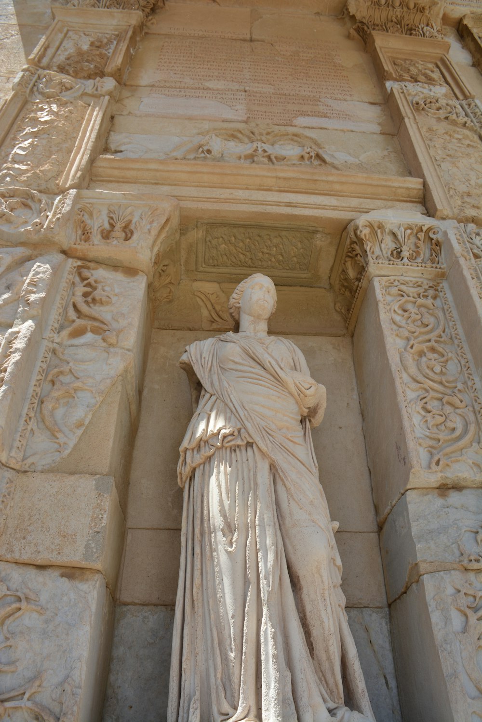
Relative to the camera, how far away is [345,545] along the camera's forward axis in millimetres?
3812

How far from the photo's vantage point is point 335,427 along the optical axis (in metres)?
4.41

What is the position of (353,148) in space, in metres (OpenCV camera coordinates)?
(1.00, -1.90, 5.50)

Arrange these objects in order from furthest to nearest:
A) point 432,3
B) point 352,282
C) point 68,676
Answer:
1. point 432,3
2. point 352,282
3. point 68,676

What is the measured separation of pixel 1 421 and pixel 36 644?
1052mm

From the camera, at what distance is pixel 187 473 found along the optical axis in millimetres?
3414

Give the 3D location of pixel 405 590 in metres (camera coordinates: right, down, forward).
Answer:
(0.88, 1.23, 3.29)

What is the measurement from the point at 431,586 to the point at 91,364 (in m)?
2.21

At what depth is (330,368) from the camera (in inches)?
188

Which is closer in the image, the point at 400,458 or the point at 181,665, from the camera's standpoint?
the point at 181,665

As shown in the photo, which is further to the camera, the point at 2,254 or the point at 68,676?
the point at 2,254

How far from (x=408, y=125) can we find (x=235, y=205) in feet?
6.25

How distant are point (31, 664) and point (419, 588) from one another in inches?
73.2

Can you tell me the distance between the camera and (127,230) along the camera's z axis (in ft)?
14.4

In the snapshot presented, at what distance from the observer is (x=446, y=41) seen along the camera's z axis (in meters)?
6.62

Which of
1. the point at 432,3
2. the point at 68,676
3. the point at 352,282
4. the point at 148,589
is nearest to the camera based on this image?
the point at 68,676

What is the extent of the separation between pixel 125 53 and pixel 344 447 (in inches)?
173

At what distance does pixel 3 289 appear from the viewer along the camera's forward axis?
12.4 ft

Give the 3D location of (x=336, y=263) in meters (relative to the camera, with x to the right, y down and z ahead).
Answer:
(0.78, -0.80, 5.02)

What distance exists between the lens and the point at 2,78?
18.2ft

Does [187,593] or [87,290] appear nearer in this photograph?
[187,593]

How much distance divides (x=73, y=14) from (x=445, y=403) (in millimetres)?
5547

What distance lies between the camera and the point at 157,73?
6.15m
